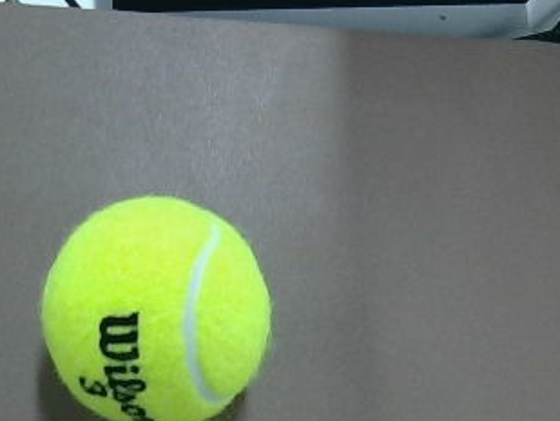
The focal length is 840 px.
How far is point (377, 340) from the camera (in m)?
0.292
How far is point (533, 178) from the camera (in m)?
0.316
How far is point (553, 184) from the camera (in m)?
0.317
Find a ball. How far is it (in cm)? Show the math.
Position in the image: (154, 307)
Edge pixels: (105, 417), (208, 211)
Apparent size = √((208 − 105)² + (417 − 211)²) = 230 px
Actual size ≈ 6.6 cm
Depth = focal length × actual size / apparent size = 840 × 6.6 / 230 = 24.1 cm
